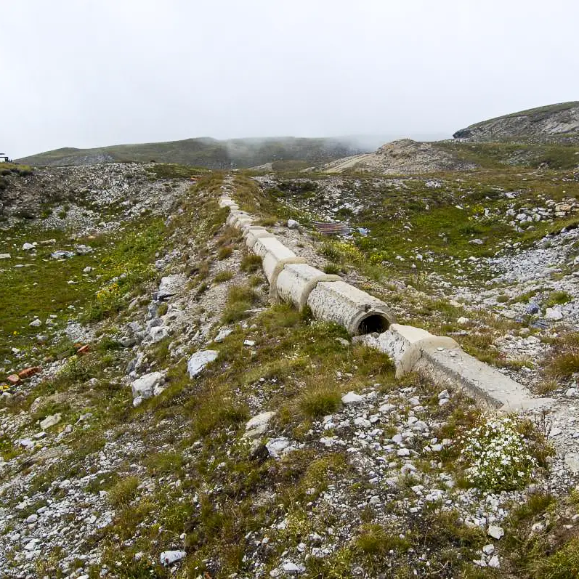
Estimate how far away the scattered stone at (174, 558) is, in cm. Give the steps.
Endpoints: (159, 561), (186, 552)
Real size ≈ 34.4 cm
Size in the image = √((186 - 159)² + (561 - 552)²) = 28 px
Focal length ≈ 440 px
Distance = focal length · real size / size in the image = 440 · 34.4 / 28 = 540.6 cm
